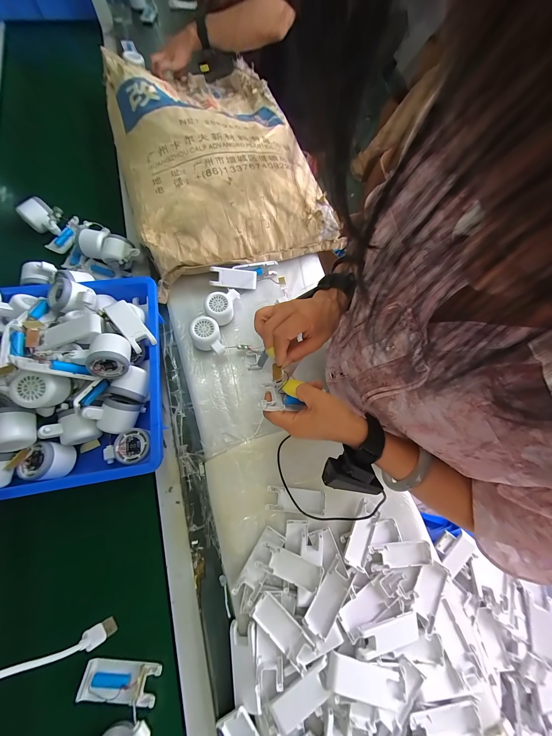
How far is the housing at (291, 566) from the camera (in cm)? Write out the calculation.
Endpoints: (267, 549), (322, 576)
True size ≈ 9.9 cm
Apparent size = √((322 - 267)² + (576 - 549)²) = 61 px
Focal length ≈ 260 px
Depth = focal length × true size / apparent size = 260 × 9.9 / 61 = 42.2 cm
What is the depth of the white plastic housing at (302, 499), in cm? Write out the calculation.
Endpoints: (268, 501), (325, 505)
True size ≈ 10.0 cm
Apparent size = √((325 - 268)² + (505 - 501)²) = 57 px
Depth = focal length × true size / apparent size = 260 × 10.0 / 57 = 45.6 cm
